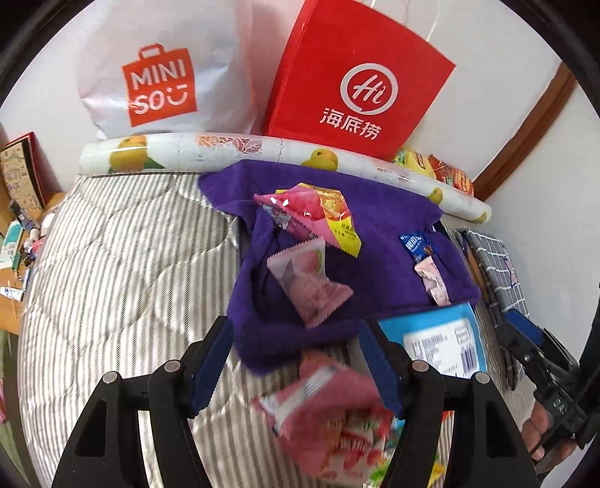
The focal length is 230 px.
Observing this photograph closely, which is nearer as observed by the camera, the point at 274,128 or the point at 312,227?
the point at 312,227

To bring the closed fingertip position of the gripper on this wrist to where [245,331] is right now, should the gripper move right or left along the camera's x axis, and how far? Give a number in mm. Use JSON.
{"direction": "left", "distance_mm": 35}

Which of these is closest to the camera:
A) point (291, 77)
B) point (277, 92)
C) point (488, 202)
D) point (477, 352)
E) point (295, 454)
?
point (295, 454)

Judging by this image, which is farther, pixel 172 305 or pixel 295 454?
pixel 172 305

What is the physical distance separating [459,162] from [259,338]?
2.288 feet

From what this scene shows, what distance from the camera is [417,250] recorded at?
0.968 feet

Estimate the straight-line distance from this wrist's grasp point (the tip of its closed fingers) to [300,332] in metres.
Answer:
0.038

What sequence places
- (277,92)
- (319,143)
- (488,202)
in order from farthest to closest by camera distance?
(488,202)
(319,143)
(277,92)

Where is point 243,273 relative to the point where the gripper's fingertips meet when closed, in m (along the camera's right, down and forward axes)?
(-0.040, -0.025, 0.047)

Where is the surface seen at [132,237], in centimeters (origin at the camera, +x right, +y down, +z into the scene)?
(-17.1, -2.5, 19.7)

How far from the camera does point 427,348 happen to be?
16.3 cm

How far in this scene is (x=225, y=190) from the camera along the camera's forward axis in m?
0.234

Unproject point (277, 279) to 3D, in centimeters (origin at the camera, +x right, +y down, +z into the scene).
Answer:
(-1.7, 1.6, 20.6)

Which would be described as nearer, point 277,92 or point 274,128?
point 277,92

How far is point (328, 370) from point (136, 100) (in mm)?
336

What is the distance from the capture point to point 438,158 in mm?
490

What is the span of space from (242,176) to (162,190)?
0.106 meters

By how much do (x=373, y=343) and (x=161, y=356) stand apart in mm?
162

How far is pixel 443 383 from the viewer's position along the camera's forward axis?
60 millimetres

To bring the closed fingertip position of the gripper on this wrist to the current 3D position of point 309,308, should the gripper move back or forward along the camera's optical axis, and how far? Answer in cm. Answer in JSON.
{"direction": "forward", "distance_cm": 6.6}

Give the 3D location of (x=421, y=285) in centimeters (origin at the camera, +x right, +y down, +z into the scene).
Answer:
(16.7, 3.2, 27.3)

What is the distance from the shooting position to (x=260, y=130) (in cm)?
32.2

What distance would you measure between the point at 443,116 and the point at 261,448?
0.654 meters

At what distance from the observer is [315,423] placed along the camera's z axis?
12.1 centimetres

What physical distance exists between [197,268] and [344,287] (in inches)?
5.45

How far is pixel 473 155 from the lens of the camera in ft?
1.555

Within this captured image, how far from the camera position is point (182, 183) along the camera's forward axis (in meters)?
0.254
